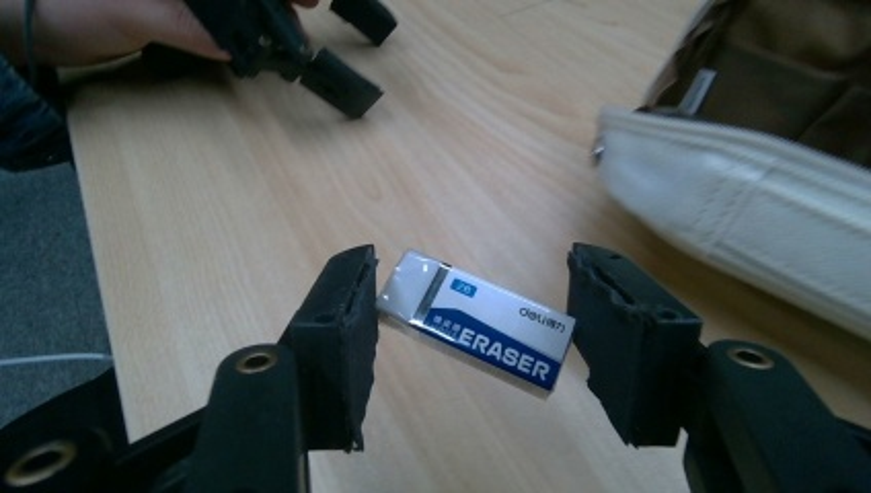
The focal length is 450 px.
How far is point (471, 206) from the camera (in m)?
0.218
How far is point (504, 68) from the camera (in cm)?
28.9
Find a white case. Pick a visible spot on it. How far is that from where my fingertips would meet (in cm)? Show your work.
Where the fingertips would meet: pixel (470, 272), depth ≈ 11.2 cm
White case: pixel (740, 204), depth ≈ 12.4 cm
Ahead = object depth - fingertip depth = 12.4 - 11.2 = 1.2 cm
Right of the fingertips ≈ 7.7 cm
Down from the fingertips ≈ -1.8 cm
Total distance = √(ahead² + right² + down²) = √(1.2² + 7.7² + (-1.8)²) = 8.0 cm
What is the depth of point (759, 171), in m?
0.120
